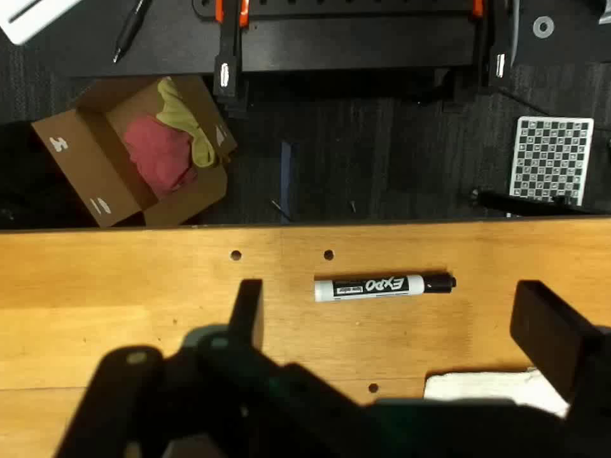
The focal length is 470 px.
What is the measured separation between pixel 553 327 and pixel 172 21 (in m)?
0.411

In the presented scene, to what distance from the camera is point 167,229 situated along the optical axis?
404 mm

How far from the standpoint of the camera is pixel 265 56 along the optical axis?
424 mm

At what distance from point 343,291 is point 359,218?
93.1cm

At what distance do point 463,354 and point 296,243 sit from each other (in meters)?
0.182

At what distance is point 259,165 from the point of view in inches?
50.39

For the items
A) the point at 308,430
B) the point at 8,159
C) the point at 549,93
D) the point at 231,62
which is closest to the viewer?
the point at 308,430

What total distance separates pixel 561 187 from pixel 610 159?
15.8 centimetres

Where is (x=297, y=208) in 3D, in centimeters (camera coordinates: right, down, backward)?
(-2.2, -5.8, -130.6)

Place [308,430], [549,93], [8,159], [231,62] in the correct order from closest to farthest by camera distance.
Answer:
[308,430], [231,62], [8,159], [549,93]

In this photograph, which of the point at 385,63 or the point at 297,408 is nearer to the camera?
the point at 297,408

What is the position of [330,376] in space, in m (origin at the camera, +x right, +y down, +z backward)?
(0.022, 0.135, -0.424)

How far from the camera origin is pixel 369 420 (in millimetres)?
80

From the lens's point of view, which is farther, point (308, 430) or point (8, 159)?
point (8, 159)

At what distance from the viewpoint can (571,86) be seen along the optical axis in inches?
49.52

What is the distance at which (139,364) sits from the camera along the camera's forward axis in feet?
0.341

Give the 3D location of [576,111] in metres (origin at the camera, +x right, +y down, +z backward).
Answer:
(0.733, -0.319, -1.270)

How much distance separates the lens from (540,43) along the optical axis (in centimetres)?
43.3

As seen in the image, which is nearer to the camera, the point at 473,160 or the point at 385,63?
the point at 385,63

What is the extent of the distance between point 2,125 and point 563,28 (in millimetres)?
1250

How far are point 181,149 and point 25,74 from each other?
0.475 m

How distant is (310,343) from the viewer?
1.373 ft

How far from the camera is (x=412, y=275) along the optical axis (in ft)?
1.309
